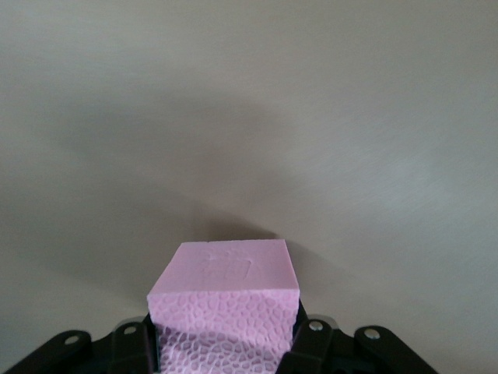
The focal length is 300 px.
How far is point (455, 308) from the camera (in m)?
0.186
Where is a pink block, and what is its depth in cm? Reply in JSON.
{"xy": [223, 300], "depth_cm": 11.4}
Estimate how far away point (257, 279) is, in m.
0.123
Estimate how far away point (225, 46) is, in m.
0.168
